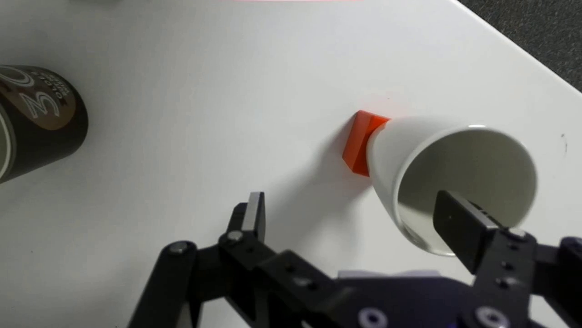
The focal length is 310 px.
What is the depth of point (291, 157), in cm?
30.7
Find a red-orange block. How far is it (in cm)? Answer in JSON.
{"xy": [368, 121], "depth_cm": 25.1}
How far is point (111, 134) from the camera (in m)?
0.300
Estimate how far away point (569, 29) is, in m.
1.105
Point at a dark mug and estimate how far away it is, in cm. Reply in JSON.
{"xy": [43, 110], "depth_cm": 24.0}
